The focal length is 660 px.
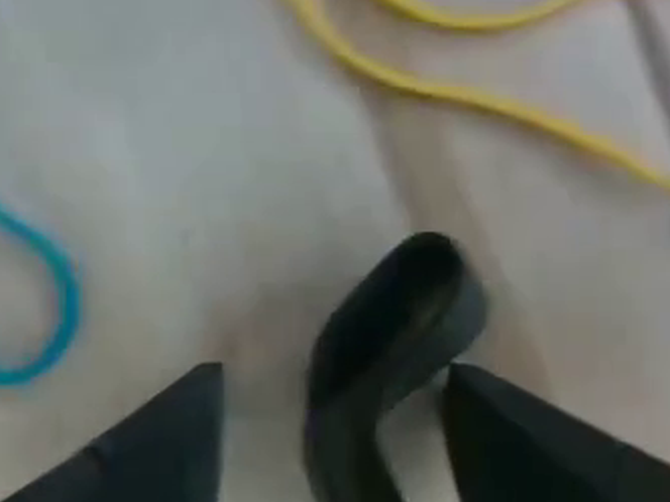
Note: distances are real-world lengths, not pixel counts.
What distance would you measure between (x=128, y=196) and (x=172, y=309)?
0.064 ft

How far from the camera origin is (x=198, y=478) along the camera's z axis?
79 millimetres

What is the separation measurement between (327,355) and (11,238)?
5.5 centimetres

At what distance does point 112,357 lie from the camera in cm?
10.4

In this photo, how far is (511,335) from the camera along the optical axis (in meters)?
0.11

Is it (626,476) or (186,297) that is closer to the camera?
(626,476)

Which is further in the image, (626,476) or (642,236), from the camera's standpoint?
(642,236)

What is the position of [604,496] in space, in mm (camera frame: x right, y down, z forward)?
(27, 25, 67)

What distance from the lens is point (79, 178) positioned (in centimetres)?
10.3

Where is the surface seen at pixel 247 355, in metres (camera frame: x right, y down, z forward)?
(-0.014, 0.017, 0.105)

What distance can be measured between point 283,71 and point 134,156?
0.03m

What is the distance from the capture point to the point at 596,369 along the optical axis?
10.8 centimetres

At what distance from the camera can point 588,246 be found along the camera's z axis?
0.353ft

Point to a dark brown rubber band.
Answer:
[380, 410]

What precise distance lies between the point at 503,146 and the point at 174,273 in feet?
0.18

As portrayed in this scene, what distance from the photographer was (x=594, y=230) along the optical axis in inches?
4.24

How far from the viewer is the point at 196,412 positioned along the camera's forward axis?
8.4 cm
